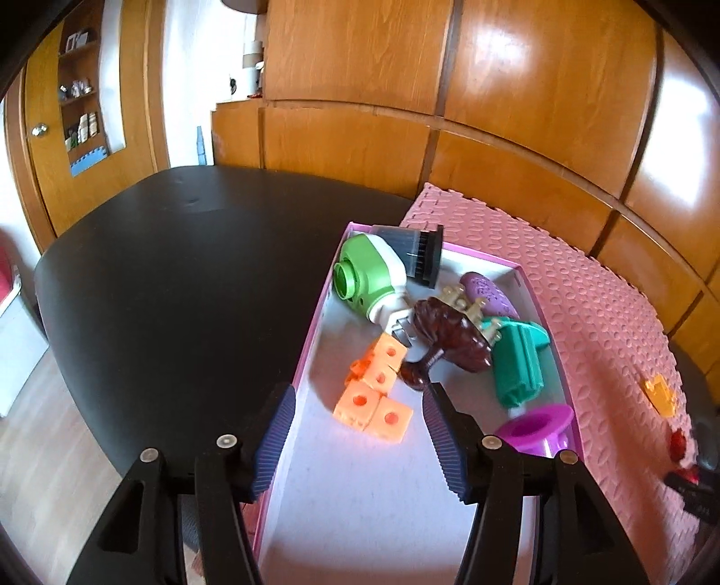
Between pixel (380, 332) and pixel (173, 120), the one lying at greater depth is pixel (173, 120).
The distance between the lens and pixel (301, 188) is 18.2 inches.
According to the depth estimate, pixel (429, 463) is 5.6 inches from the camera.
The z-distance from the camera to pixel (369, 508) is 4.7 inches.
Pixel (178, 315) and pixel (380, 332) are 7.7 inches apart.
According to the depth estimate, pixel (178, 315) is 9.1 inches from the camera.
